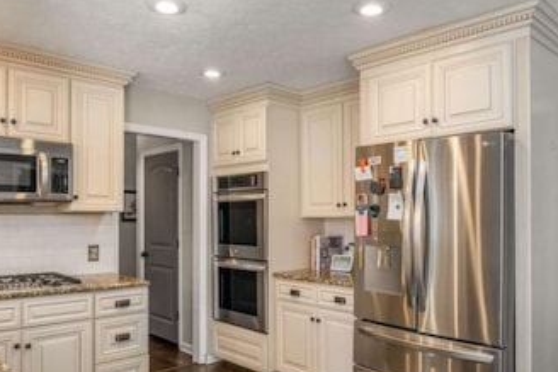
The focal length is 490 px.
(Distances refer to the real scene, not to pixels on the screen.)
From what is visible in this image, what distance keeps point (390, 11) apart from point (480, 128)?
0.76m

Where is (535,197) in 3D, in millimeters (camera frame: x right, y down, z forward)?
(1290, 64, 2461)

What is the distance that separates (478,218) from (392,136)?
761 mm

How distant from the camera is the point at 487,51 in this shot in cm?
256

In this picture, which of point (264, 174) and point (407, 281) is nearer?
point (407, 281)

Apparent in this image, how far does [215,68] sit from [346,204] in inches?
54.7

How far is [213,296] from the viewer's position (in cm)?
434

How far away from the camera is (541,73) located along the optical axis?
2532 mm

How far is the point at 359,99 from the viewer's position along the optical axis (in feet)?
11.2

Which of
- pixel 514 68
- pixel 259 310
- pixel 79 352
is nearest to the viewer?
pixel 514 68

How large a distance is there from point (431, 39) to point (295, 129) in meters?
1.60

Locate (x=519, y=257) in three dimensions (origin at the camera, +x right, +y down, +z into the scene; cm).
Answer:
(120, 36, 242)

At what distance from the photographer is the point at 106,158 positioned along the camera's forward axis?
347cm

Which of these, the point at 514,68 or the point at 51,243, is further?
the point at 51,243

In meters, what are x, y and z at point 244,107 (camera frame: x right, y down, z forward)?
(-0.28, -0.64, 4.15)

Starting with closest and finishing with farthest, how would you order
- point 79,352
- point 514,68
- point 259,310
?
1. point 514,68
2. point 79,352
3. point 259,310

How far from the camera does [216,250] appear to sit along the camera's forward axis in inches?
170

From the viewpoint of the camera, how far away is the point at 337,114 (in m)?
3.90

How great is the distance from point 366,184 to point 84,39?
6.16ft

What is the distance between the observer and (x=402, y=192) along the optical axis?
275 centimetres

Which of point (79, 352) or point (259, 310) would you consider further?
point (259, 310)

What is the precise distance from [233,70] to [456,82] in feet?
5.25

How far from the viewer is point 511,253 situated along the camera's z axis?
2.40 m
